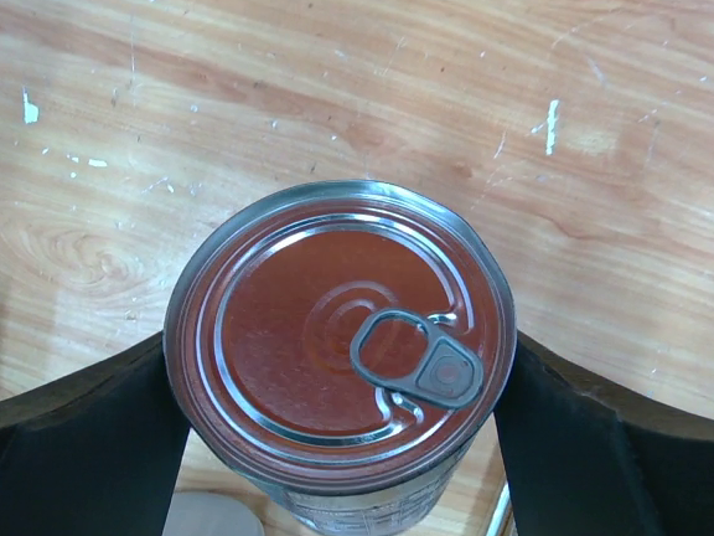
Looking through the camera, the surface at <284, 516> is about 23.5cm away.
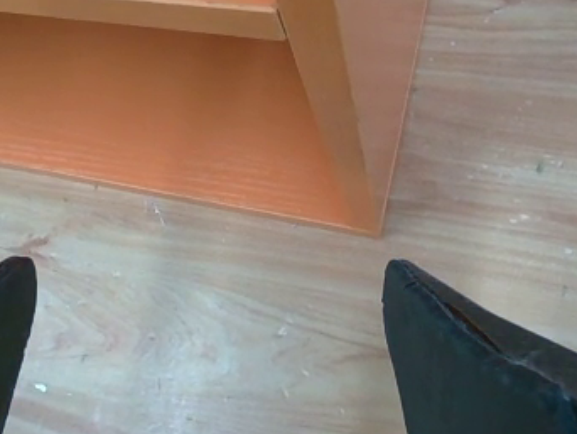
Looking through the camera, the surface at <275, 419> is about 29.0cm away.
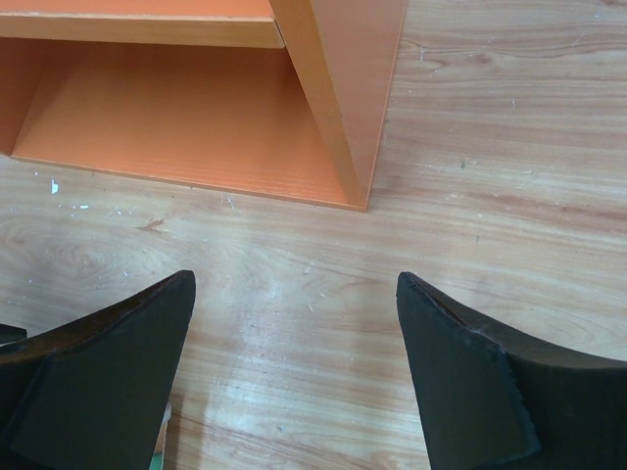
Looking through the camera, the surface at <521, 94> is about 27.6cm away.
